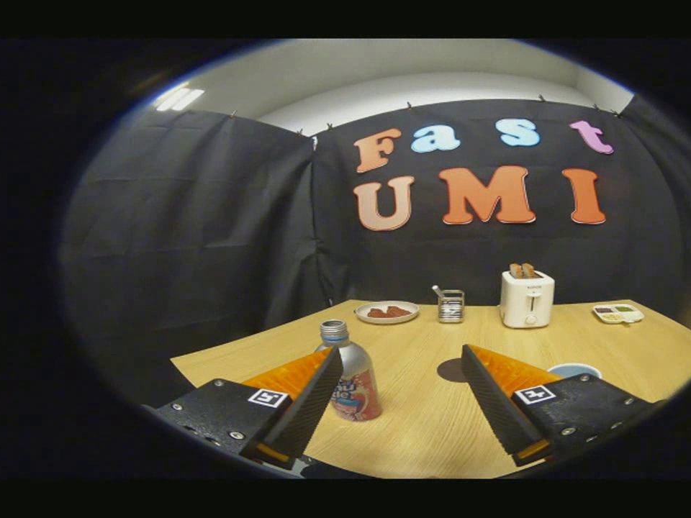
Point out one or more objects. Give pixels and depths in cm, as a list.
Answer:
- red-and-blue label [355, 383]: 24.1 cm
- light wooden table [430, 424]: 22.0 cm

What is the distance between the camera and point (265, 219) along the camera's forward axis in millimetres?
1193

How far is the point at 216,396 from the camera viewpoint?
0.069 metres

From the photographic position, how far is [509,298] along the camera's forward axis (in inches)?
19.39

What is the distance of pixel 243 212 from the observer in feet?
3.655

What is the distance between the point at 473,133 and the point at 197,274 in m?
1.443

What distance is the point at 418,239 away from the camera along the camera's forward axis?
98.9 cm

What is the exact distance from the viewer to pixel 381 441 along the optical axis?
0.204m

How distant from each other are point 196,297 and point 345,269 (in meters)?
0.802

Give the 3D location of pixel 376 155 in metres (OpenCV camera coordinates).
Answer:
(0.135, -0.605, 1.090)

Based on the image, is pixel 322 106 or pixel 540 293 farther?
pixel 322 106

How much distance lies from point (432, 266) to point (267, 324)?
0.898 m

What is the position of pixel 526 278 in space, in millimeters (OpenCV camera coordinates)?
(496, 57, 512)

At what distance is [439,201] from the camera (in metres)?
0.914

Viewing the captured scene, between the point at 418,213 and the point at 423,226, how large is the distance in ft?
0.233

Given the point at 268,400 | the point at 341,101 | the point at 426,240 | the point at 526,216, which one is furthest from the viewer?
the point at 341,101

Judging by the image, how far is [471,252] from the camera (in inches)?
33.17

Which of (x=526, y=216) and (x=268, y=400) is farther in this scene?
(x=526, y=216)
